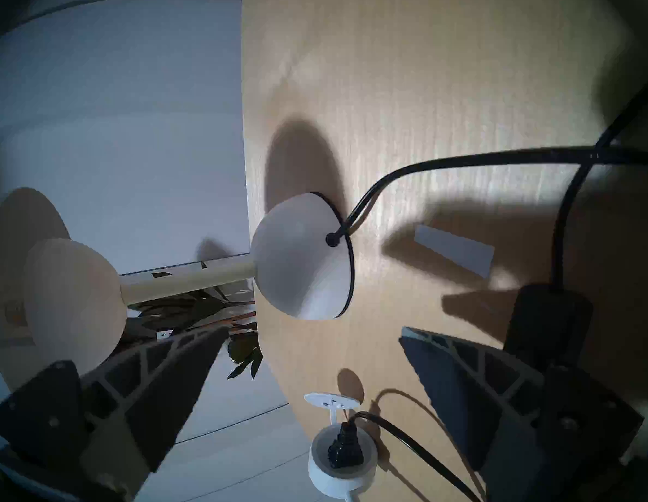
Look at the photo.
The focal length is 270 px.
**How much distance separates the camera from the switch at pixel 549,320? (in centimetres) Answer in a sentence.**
Seen from the camera, the switch at pixel 549,320 lies at a depth of 7.6cm.

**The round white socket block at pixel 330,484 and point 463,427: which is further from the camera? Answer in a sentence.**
Comparing the round white socket block at pixel 330,484 with point 463,427, the object at greater depth is the round white socket block at pixel 330,484.

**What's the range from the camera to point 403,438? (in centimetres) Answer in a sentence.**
Judging by eye, point 403,438 is 14.2cm from the camera.

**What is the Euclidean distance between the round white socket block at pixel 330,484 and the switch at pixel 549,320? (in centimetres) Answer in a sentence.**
The switch at pixel 549,320 lies at a distance from the round white socket block at pixel 330,484 of about 20.6cm.

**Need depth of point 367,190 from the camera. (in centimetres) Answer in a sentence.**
The camera sees point 367,190 at a depth of 17.6cm.

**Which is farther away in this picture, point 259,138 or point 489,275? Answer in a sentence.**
Of point 259,138 and point 489,275, the more remote from the camera is point 259,138.

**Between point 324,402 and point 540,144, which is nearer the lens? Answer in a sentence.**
The nearer to the camera, of point 540,144 and point 324,402, is point 540,144.

